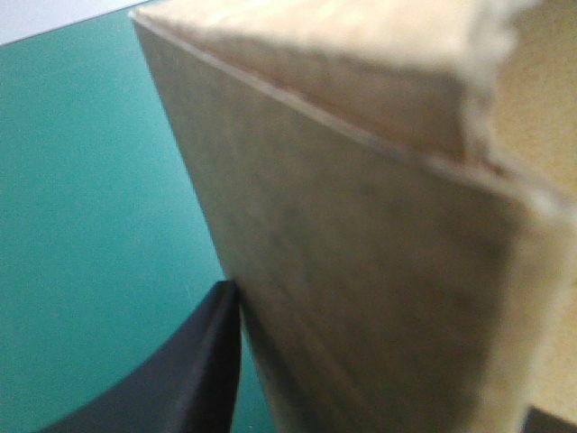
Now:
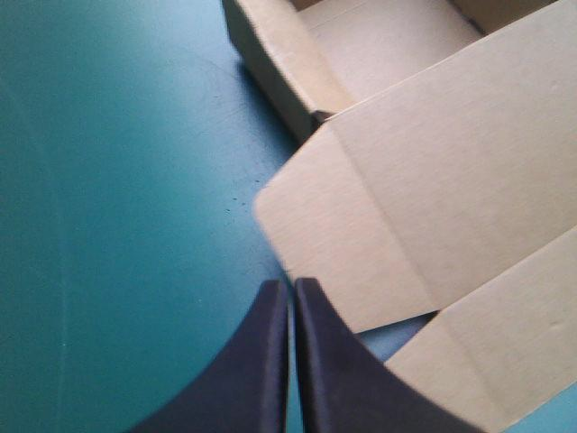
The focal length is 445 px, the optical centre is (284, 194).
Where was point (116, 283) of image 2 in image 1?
out of view
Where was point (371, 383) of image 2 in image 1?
on the gripper
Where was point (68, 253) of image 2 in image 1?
out of view
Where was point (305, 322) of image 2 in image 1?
on the gripper
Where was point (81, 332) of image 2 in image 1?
out of view
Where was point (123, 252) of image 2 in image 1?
out of view
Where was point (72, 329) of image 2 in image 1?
out of view
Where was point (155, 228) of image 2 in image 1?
out of view
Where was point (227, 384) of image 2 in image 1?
on the gripper
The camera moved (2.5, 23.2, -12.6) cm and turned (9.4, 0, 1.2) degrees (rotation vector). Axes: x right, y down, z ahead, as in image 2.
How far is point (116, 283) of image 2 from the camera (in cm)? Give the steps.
Same point in image 1: out of view, so can't triangulate
Depth by eye ≈ 41.6 cm
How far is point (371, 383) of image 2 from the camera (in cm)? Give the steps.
Same point in image 1: it moves with the camera, so can't triangulate
Depth by eye ≈ 7.0 cm
